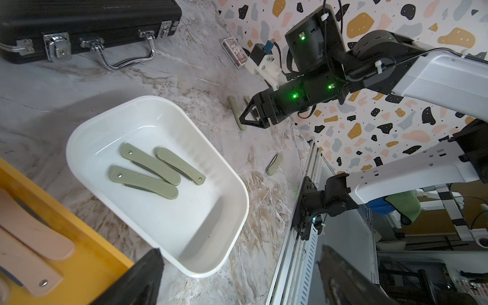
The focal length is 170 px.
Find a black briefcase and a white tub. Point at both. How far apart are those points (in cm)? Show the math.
Black briefcase: pixel (49, 30), depth ≈ 21.2 cm
White tub: pixel (192, 226), depth ≈ 29.3 cm
Offset across the image ≈ 29.9 cm
Depth offset = 29.3 - 21.2 = 8.1 cm
Total distance = sqrt(offset across the image^2 + depth offset^2) = sqrt(29.9^2 + 8.1^2) = 31.0 cm
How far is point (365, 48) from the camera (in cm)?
24.8
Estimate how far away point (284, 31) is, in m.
0.581
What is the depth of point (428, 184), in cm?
33.9
